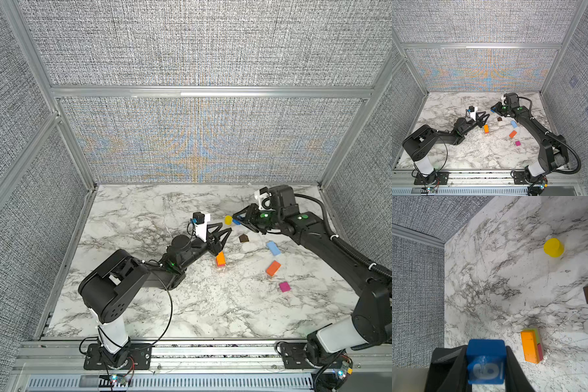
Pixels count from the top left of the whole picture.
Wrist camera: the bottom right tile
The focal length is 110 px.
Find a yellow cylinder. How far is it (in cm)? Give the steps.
Location: (554, 247)
Opposite edges: (546, 241), (561, 255)
Span in pixels = sqrt((561 - 546)**2 + (255 - 241)**2) = 21 px
Real span ~ 4.1 cm
Distance from the camera = focal length * real span / span in pixels = 110 * 4.1 / 21 = 21.5 cm
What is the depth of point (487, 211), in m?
0.406
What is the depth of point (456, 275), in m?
0.584
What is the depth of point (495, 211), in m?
0.378
